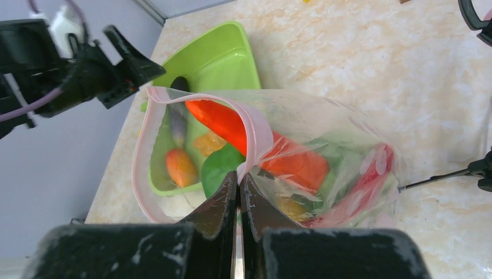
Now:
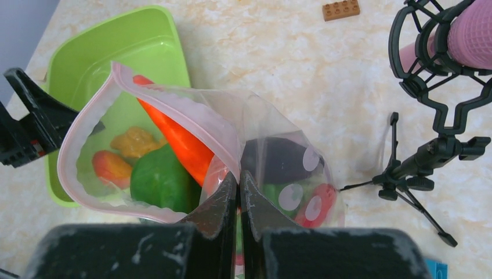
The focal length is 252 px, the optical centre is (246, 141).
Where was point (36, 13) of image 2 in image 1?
[144, 48]
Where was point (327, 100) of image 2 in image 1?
[406, 86]
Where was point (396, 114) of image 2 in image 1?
out of view
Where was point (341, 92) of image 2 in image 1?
[424, 75]
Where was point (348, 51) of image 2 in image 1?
[431, 30]
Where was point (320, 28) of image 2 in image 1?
[395, 12]
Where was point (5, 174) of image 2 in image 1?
[123, 173]
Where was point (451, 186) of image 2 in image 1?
out of view
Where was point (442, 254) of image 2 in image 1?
out of view
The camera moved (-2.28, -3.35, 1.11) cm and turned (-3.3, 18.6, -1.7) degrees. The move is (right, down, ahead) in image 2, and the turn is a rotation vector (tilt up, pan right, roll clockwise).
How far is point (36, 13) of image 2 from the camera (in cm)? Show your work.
In image 1: (144, 48)
Lens distortion: small
With the camera's turn undone = (144, 48) rotated by (3.3, -18.6, 1.7) degrees = (29, 3)
Parallax in y = 3 - 13 = -10 px
Pixels from centre = 3 - 141 = -138 px
Depth = (focal length * move down - pixels from centre * move ahead) / parallax = (252 * (-3.35) - (-138) * 1.11) / (-10) = (-844.2 - (-153.18)) / (-10) = -691.02 / (-10) = 69.1 cm
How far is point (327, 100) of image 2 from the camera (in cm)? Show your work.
In image 1: (406, 86)
Lens distortion: small
With the camera's turn undone = (406, 86) rotated by (3.3, -18.6, 1.7) degrees = (311, 82)
Parallax in y = 82 - 100 = -18 px
Pixels from centre = 82 - 141 = -59 px
Depth = (focal length * move down - pixels from centre * move ahead) / parallax = (252 * (-3.35) - (-59) * 1.11) / (-18) = (-844.2 - (-65.49)) / (-18) = -778.71 / (-18) = 43.3 cm
